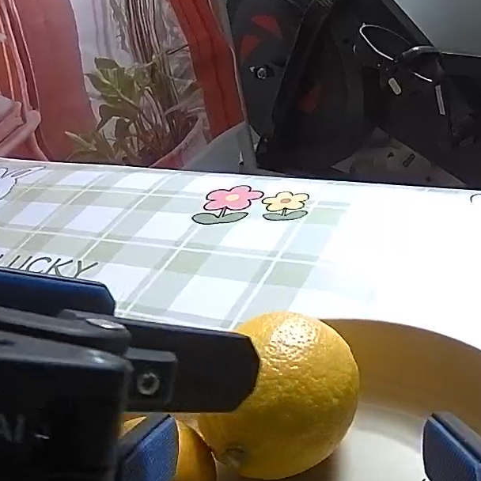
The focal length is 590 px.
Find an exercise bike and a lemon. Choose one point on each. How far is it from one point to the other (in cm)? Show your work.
Exercise bike: pixel (334, 64), depth ≈ 110.1 cm
Lemon: pixel (299, 410), depth ≈ 18.5 cm
Difference in the image plane ≈ 46.3 cm
Depth difference = 110.1 − 18.5 = 91.6 cm
Distance = √(difference in the image plane² + depth difference²) = √(46.3² + 91.6²) = 102.6 cm
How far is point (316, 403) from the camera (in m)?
0.188
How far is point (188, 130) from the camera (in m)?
1.106
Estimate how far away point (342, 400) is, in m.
0.193
